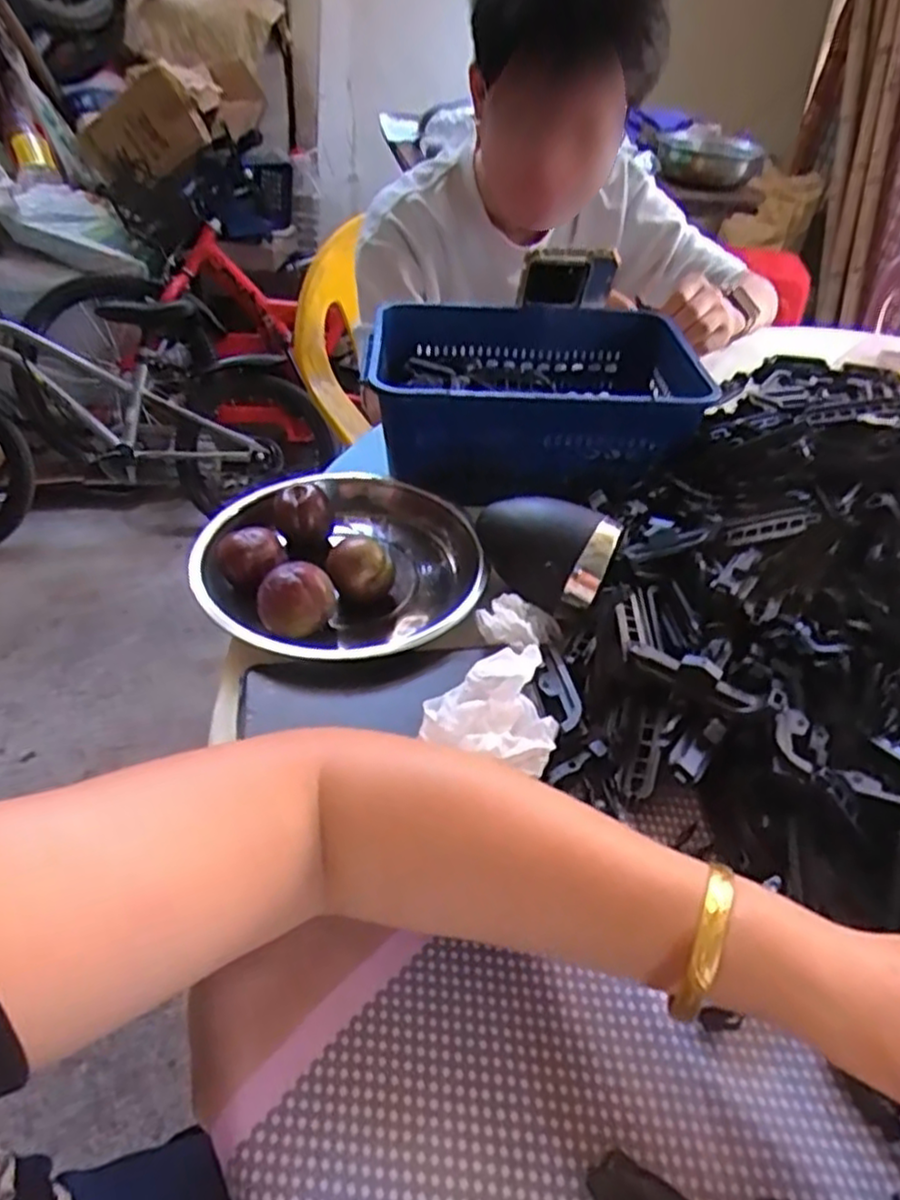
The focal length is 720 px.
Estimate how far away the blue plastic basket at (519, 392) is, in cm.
59.2
